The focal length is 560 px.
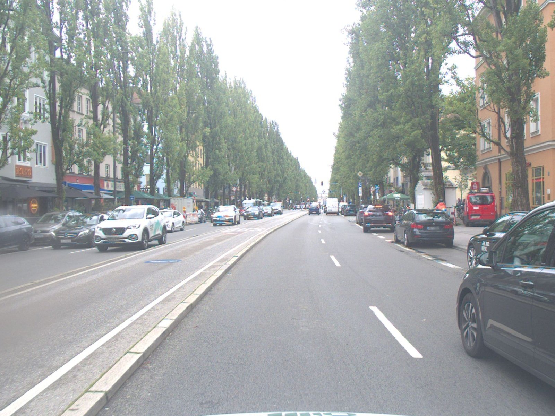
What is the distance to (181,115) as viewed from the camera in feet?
217

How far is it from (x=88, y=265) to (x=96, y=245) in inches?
345

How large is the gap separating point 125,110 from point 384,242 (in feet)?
120

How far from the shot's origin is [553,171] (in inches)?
1358

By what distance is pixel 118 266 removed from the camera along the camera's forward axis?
14133mm

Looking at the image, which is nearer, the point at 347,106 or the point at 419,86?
the point at 419,86

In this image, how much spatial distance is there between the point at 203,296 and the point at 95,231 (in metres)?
16.8

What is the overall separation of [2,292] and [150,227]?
11068mm

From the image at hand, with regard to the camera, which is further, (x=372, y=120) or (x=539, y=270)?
(x=372, y=120)

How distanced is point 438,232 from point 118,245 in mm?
12043

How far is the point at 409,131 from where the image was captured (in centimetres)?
3806

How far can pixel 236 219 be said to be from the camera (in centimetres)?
4677

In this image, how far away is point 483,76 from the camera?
23.8 m

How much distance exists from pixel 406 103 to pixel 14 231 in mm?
25344

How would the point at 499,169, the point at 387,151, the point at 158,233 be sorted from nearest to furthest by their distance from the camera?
1. the point at 158,233
2. the point at 387,151
3. the point at 499,169

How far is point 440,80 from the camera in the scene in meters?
36.2

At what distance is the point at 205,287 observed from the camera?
9.89m

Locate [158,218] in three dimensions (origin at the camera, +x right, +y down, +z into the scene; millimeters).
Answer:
(-5003, 413, 23524)

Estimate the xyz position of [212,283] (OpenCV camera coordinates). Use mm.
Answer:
(-1194, 1336, 10363)

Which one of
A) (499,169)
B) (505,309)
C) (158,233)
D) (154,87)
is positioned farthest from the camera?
(154,87)

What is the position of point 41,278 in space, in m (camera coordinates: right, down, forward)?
(-5.56, 1.57, 13.25)

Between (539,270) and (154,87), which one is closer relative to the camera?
(539,270)

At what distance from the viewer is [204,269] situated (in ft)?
41.9
